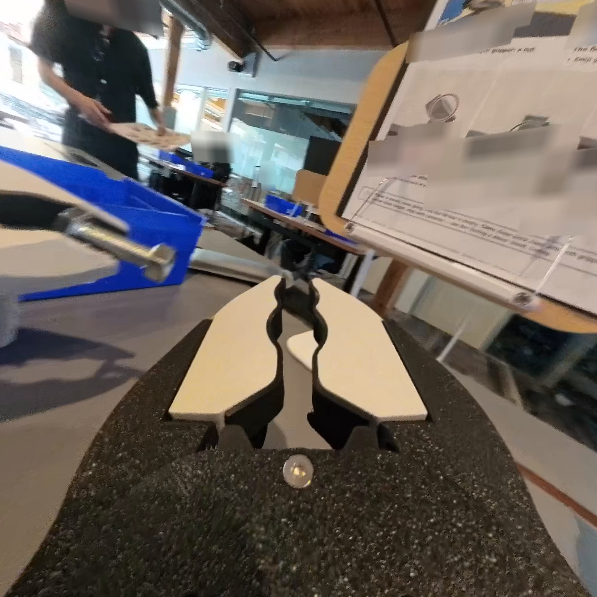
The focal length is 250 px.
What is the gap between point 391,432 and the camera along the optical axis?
0.059 meters

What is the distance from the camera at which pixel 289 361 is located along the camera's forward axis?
290 millimetres

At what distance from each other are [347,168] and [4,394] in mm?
391

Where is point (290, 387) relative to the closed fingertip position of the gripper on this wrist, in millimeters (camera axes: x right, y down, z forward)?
(-7, 100, 109)

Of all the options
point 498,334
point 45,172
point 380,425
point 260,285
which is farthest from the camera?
point 498,334

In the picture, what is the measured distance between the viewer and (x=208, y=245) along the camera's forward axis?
59.2 cm

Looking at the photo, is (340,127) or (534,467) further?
(340,127)

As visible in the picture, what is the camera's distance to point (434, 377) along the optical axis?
72 mm

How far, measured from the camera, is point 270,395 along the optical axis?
0.225 ft

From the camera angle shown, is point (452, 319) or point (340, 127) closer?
point (452, 319)

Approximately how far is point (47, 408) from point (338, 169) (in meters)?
0.380

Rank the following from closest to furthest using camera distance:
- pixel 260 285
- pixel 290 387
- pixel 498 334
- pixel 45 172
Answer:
pixel 260 285
pixel 290 387
pixel 45 172
pixel 498 334

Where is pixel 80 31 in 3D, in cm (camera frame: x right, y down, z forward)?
(-104.8, -128.4, 120.3)

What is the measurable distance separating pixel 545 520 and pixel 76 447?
361 mm

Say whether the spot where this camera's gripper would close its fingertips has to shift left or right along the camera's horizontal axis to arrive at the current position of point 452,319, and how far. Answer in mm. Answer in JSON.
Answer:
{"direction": "right", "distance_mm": 2056}

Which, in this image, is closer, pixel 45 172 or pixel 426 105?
pixel 426 105

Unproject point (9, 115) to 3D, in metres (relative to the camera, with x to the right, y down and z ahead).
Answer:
(-2.236, -1.418, 1.938)

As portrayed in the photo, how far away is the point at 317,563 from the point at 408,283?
3830 millimetres

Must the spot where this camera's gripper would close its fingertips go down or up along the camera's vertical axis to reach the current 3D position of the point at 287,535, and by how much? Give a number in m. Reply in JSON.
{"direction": "down", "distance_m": 0.048}

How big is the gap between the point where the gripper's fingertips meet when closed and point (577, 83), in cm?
31.4

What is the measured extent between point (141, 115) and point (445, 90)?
4578 millimetres

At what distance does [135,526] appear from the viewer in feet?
0.136

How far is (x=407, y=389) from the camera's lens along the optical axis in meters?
0.068

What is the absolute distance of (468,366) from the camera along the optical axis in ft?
8.534

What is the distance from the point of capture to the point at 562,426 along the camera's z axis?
203.0 centimetres

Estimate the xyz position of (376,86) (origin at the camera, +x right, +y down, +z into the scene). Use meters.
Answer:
(0.099, -0.270, 0.319)

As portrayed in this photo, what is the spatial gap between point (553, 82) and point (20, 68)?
258.71 inches
